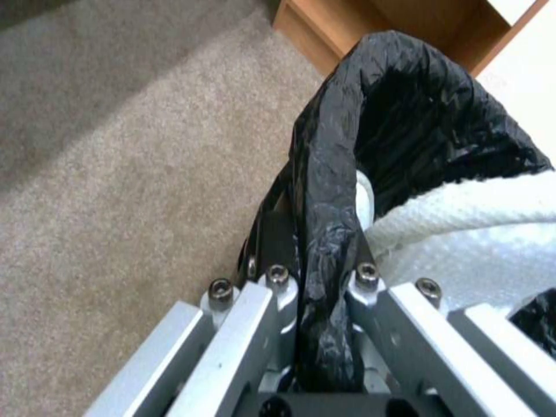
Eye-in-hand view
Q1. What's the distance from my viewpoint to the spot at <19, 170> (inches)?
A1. Somewhere near 13.1 in.

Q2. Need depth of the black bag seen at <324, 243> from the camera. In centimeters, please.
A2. About 9.9 cm from the camera.

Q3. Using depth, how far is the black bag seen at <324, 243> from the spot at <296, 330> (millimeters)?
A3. That's roughly 24 mm.

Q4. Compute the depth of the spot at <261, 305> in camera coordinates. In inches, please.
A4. Around 3.1 in.

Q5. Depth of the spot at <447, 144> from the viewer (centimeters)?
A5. Around 19.0 cm.

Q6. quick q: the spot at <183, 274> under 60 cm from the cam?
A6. yes

